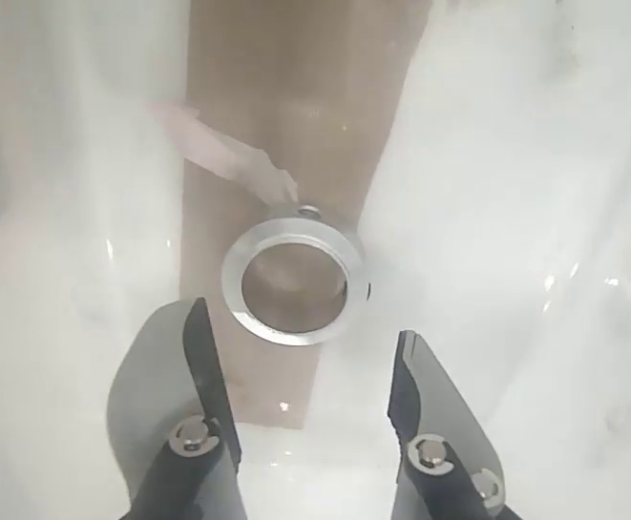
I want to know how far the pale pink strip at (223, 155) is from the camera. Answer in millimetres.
It's 152 mm away.

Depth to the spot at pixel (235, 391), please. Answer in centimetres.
Roughly 19.9 cm.

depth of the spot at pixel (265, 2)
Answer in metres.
0.133 m or so.

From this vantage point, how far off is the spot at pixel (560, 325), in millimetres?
Roughly 178 mm from the viewpoint.

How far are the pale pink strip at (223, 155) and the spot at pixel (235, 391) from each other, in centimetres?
Somewhere around 10.3 cm.

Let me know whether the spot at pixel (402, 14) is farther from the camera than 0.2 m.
No

